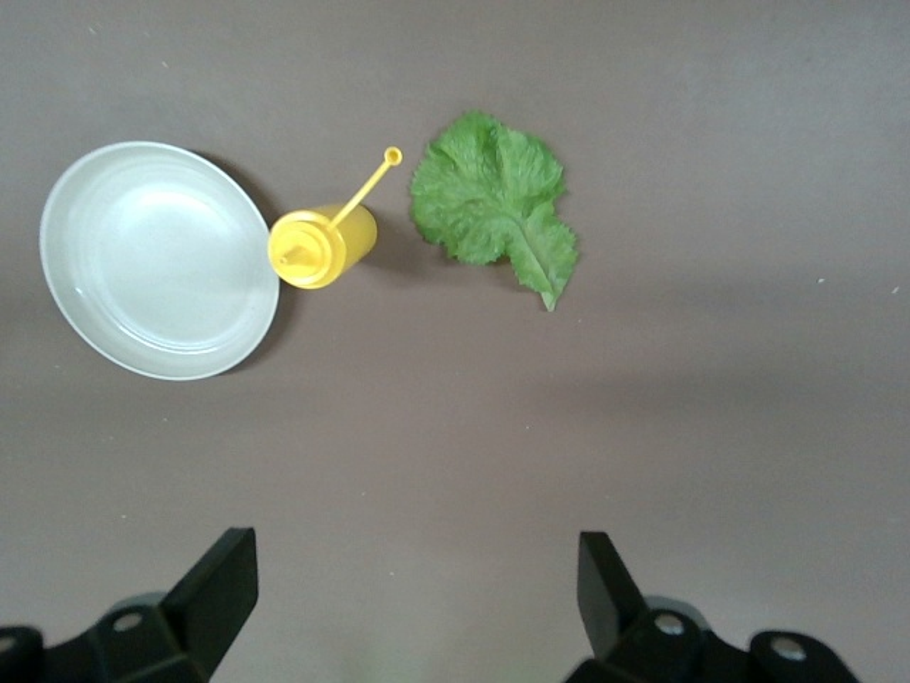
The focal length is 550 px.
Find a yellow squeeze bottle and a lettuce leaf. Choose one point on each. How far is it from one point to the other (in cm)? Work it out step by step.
Yellow squeeze bottle: at (317, 242), depth ≈ 31.8 cm
Lettuce leaf: at (488, 185), depth ≈ 43.7 cm
Offset across the image ≈ 12.5 cm
Depth offset = 43.7 - 31.8 = 11.9 cm
Distance = sqrt(offset across the image^2 + depth offset^2) = sqrt(12.5^2 + 11.9^2) = 17.3 cm
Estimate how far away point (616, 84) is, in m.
0.424
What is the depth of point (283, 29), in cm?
42.0
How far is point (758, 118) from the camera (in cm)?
42.8
